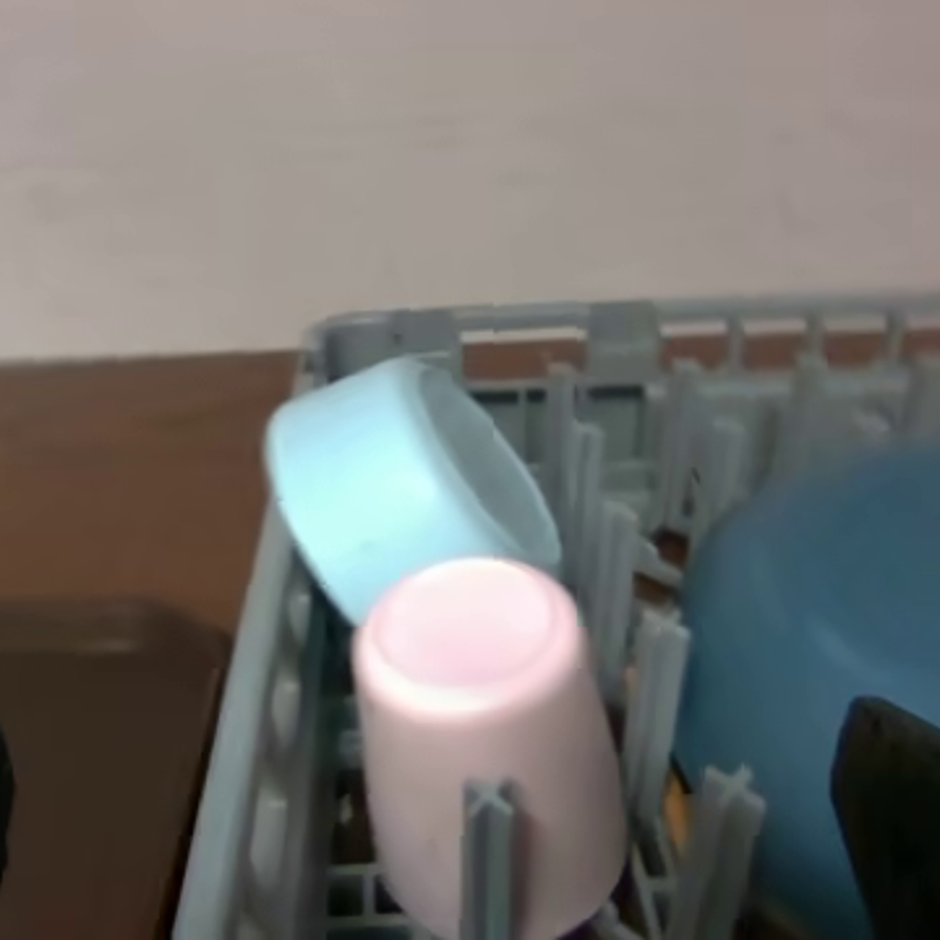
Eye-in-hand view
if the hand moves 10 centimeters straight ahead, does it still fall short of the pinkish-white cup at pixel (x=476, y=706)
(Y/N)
N
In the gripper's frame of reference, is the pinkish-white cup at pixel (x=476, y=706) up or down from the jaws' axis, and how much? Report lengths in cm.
5.7 centimeters down
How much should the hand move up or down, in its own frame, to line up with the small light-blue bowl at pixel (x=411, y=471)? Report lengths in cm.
3.5 centimeters down
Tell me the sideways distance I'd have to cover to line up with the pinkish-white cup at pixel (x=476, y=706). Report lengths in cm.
1.6 centimeters right
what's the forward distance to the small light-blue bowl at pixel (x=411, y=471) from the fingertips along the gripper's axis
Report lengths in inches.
6.2 inches
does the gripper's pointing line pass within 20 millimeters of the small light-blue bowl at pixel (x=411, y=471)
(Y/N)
N
